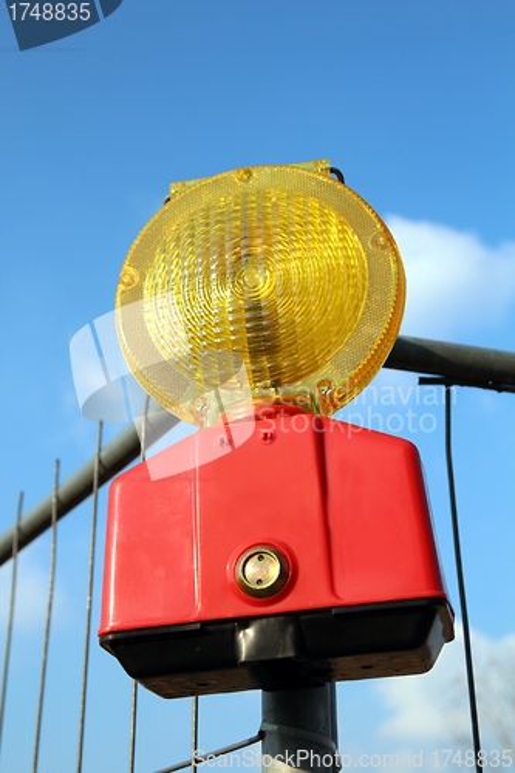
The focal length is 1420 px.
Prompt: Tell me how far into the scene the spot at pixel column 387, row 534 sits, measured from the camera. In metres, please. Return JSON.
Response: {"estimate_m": 0.872}

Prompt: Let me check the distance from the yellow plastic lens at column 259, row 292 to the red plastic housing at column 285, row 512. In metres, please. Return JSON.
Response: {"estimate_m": 0.158}

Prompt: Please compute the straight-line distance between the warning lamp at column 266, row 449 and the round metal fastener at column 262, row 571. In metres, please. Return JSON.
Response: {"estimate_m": 0.085}

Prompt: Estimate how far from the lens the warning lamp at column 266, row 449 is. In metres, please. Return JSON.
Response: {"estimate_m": 0.915}

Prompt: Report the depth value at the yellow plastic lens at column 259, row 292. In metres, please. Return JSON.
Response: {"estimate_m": 0.957}

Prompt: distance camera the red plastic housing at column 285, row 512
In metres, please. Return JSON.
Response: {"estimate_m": 0.890}

